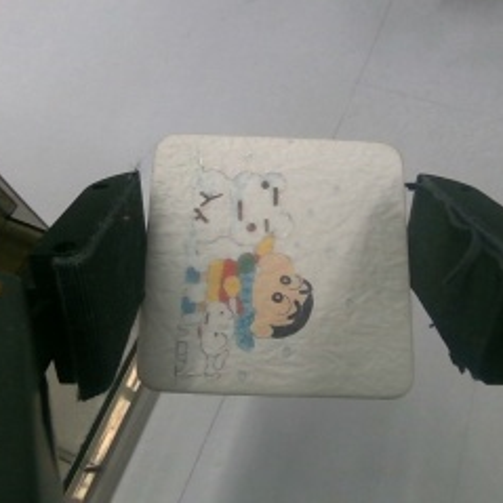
Locate the tile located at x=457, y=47 in 3D relative to the camera. Output x, y, z in cm, where the axes are x right, y down, z forward. 12.5, -11.9, 26.6
